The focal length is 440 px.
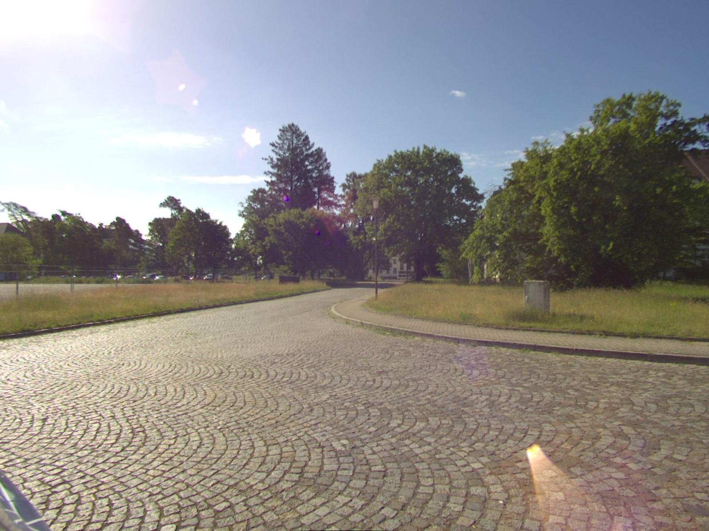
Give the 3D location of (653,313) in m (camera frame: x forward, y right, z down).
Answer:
(11.80, 7.90, 1.23)

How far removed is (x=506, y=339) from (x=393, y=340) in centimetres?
282

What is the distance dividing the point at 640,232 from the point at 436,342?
2136cm

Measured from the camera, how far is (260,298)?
31354 mm

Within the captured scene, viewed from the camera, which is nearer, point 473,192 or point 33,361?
point 33,361

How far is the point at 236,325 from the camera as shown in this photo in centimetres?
1501

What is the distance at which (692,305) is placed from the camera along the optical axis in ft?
42.0

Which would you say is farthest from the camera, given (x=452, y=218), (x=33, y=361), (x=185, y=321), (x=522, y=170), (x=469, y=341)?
(x=452, y=218)

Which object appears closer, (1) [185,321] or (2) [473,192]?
(1) [185,321]

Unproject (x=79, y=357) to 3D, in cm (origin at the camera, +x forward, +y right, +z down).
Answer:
(864, -542, 176)

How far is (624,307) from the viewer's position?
13744 mm

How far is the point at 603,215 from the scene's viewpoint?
28.2 meters

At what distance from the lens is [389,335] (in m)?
13.0

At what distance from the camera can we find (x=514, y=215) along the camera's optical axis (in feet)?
107

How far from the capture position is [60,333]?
44.2ft

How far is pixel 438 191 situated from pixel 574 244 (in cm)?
2834

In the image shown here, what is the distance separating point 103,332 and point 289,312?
851cm

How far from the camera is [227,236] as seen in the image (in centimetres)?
6757

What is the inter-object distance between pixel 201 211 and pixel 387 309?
59.1 m

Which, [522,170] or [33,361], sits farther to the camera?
[522,170]

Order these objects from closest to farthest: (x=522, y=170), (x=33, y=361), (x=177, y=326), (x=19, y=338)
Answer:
(x=33, y=361) → (x=19, y=338) → (x=177, y=326) → (x=522, y=170)

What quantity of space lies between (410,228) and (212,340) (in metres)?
42.6

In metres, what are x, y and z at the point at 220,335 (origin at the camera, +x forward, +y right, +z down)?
(12.25, -3.74, 1.90)
